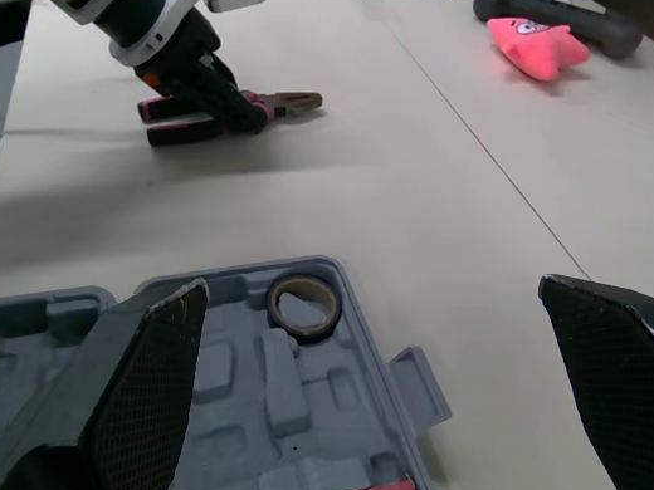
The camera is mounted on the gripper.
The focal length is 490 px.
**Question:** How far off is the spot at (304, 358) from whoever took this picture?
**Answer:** roughly 264 millimeters

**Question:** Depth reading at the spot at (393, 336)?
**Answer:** roughly 286 millimeters

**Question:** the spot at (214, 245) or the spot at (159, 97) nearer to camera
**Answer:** the spot at (214, 245)

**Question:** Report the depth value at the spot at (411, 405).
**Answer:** roughly 238 millimeters

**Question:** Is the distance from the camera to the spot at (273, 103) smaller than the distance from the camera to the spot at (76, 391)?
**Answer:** no

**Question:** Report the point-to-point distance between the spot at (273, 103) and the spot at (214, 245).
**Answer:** roughly 158 millimeters

